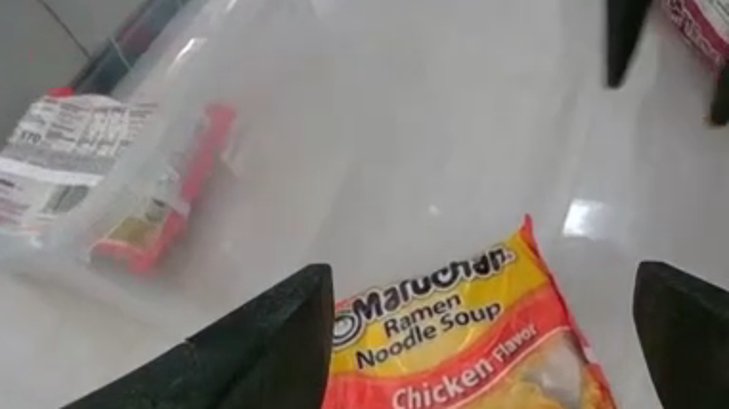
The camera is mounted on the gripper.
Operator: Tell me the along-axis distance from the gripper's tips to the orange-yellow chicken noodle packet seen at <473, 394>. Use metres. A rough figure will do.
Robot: Around 0.11 metres.
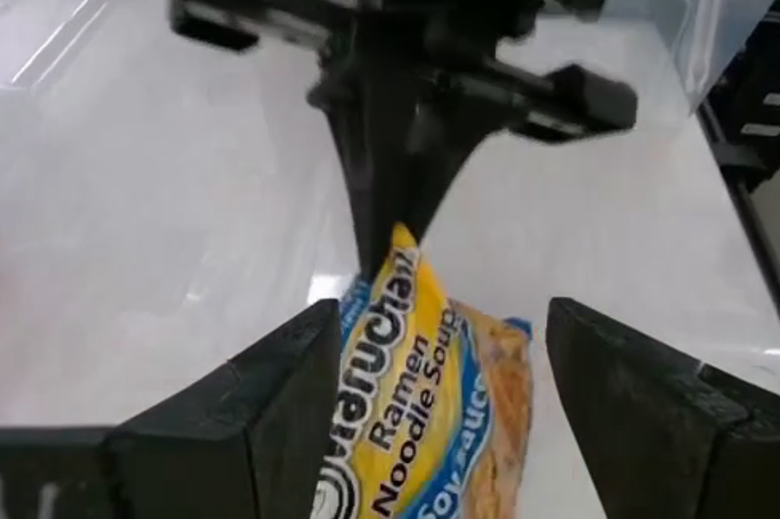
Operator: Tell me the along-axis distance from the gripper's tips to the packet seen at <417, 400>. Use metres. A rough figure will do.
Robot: Around 0.04 metres.
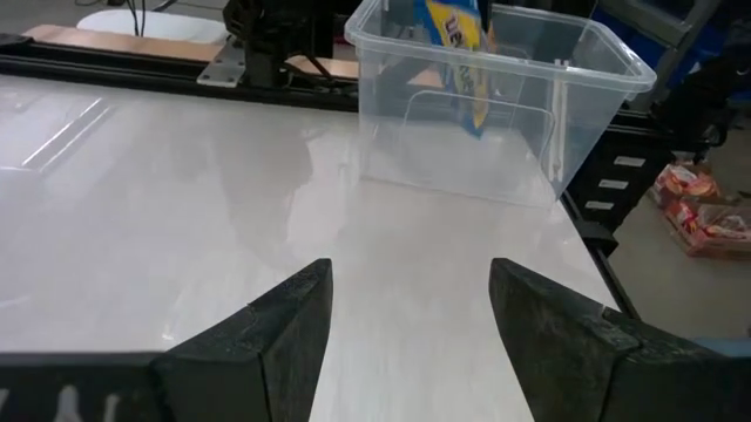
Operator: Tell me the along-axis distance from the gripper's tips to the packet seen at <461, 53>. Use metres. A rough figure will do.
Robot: Around 0.22 metres.
